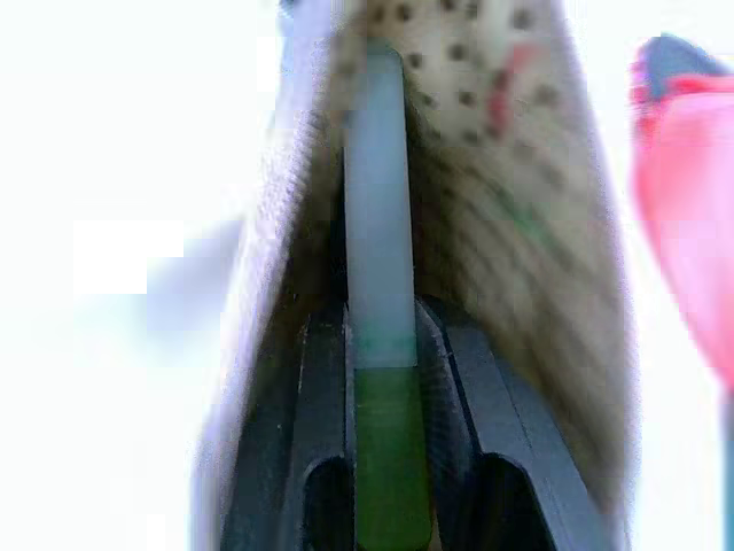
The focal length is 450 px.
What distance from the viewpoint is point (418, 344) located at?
87 millimetres

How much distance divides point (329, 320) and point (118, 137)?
13.5cm

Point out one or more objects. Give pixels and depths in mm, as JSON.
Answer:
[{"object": "light green marker", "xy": [380, 263], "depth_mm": 89}]

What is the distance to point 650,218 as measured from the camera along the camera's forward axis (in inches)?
11.16

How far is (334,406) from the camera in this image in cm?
6.3

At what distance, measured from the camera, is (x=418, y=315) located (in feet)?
0.293

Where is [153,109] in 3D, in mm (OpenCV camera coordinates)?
(-81, -65, 176)

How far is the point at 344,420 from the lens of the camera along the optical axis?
0.062 meters

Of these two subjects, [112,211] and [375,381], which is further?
[112,211]

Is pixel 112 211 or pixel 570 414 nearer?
pixel 570 414

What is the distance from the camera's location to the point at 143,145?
17.1cm

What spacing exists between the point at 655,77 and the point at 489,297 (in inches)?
12.09

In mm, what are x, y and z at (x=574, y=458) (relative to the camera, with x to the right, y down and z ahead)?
(32, 27, 67)

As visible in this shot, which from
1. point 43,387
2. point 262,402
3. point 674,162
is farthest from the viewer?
point 674,162

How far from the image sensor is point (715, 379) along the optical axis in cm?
28.0

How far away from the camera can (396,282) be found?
88mm

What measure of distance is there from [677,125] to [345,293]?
0.272 meters
